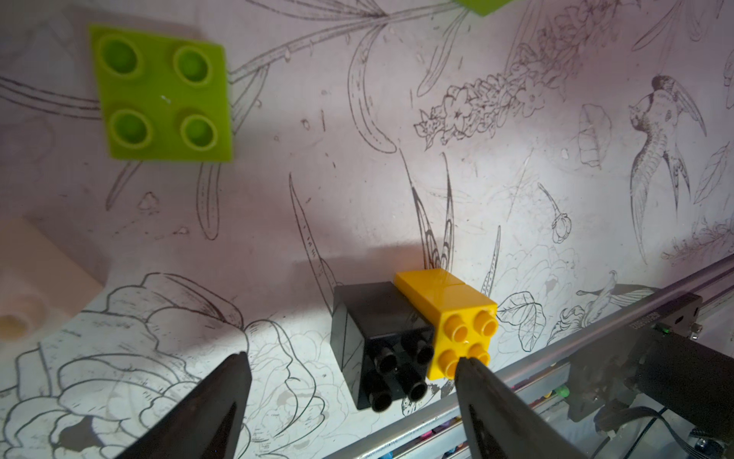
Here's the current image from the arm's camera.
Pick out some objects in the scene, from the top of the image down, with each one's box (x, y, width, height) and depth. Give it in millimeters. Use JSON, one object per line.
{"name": "green toy block", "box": [89, 25, 143, 136], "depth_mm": 72}
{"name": "yellow toy block", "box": [394, 269, 105, 111], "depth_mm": 109}
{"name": "black toy block", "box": [330, 282, 104, 130], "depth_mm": 97}

